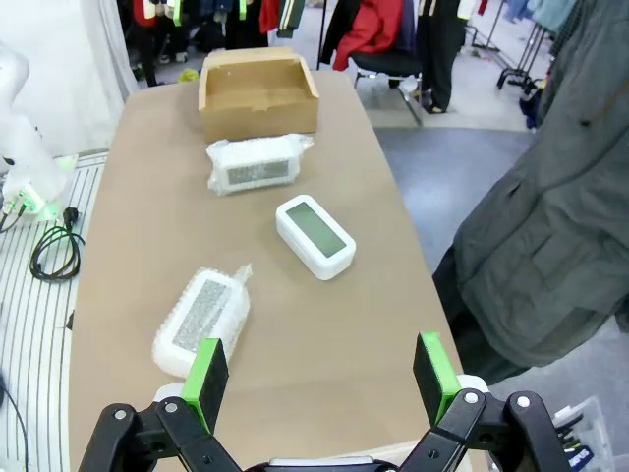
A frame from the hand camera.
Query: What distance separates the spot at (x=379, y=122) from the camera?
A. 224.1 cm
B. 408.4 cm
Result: A.
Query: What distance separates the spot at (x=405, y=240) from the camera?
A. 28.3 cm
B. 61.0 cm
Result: B.
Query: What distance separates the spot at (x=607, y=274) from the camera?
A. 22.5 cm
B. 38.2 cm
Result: B.
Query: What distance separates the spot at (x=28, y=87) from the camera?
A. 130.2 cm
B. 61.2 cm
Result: A.
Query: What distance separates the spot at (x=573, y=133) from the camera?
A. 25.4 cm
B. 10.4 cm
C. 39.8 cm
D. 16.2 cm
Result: C.
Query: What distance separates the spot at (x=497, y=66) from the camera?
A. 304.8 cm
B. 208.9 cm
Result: A.
